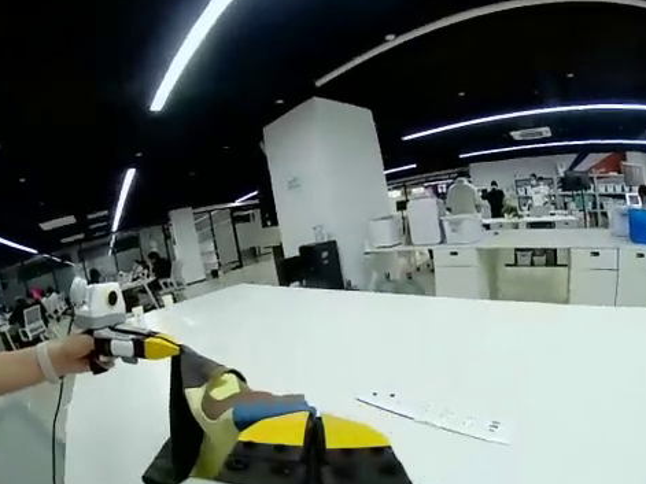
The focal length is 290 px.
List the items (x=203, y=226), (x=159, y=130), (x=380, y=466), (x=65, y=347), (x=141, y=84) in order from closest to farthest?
1. (x=380, y=466)
2. (x=65, y=347)
3. (x=141, y=84)
4. (x=159, y=130)
5. (x=203, y=226)

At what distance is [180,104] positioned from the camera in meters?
2.603

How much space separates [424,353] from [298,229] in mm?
2716

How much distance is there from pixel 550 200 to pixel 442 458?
5742mm

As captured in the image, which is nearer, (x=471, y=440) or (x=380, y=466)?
(x=380, y=466)

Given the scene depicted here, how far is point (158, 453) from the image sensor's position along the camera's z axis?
321mm

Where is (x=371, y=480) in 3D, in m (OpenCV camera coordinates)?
(0.014, 0.064, 0.058)

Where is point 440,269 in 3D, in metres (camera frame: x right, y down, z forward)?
(0.945, 0.200, 2.179)

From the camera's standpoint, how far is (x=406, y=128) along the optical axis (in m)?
4.706

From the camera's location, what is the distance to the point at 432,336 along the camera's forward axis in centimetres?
66.7

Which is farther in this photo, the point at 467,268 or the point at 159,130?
the point at 159,130

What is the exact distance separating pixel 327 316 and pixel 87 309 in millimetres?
789

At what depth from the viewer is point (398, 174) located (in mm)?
5511

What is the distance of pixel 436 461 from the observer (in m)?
0.273

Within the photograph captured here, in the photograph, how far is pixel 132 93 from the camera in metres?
2.055

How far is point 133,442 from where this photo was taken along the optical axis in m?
0.351

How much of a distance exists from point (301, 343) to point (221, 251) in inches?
188.72

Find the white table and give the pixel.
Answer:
[568,380]
